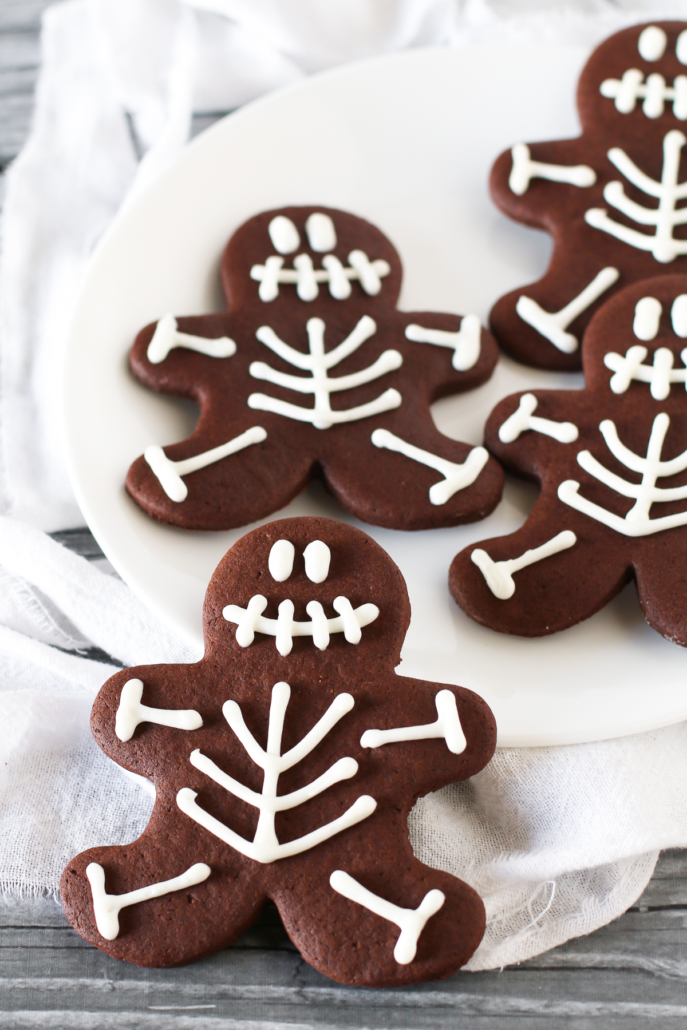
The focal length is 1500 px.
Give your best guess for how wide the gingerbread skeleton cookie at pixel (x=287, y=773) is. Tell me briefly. It's about 0.090 meters across.
